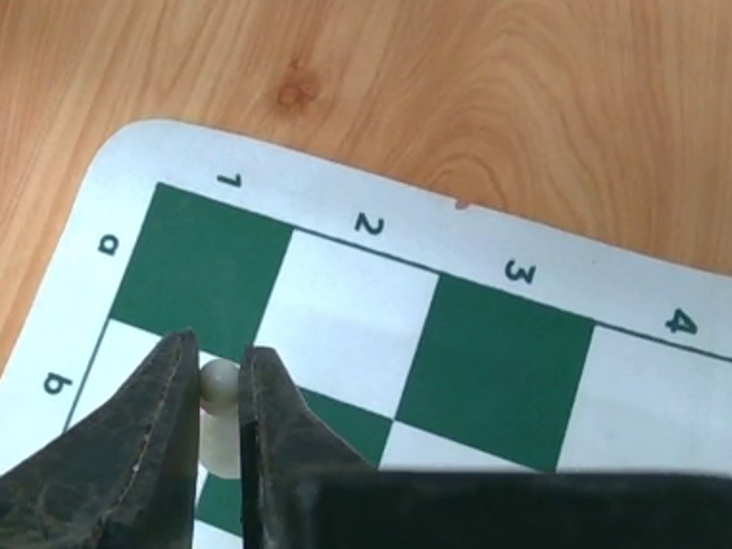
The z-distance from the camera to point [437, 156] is 21.0 centimetres.
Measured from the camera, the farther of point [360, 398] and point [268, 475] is point [360, 398].
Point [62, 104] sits 21.6 centimetres from the camera.
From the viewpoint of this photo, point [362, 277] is 20.2 centimetres away.
